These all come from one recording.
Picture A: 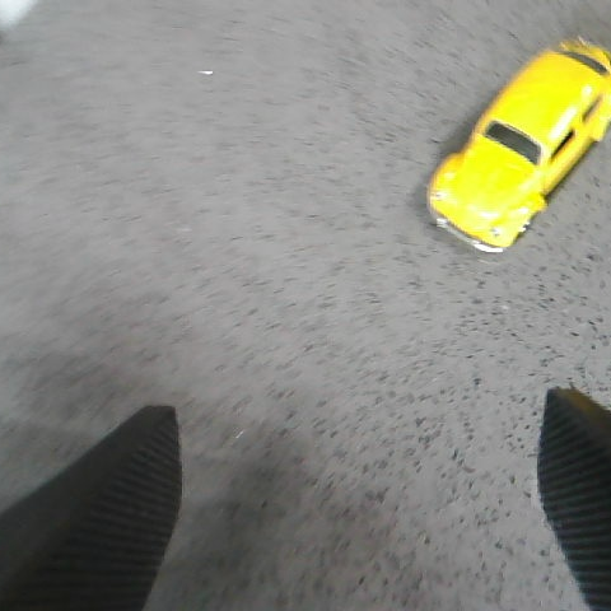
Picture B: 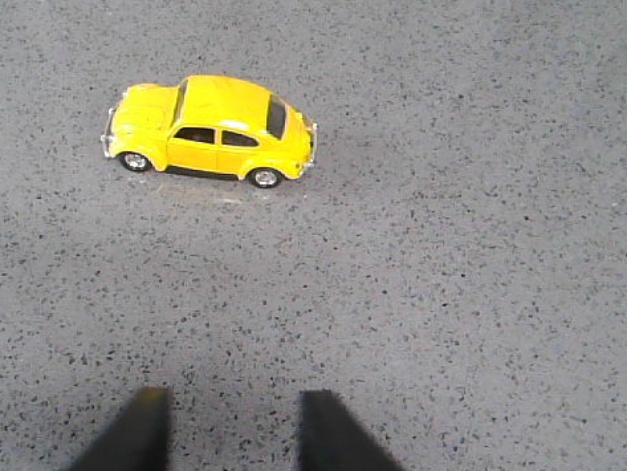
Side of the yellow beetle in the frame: left.
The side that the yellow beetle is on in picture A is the right.
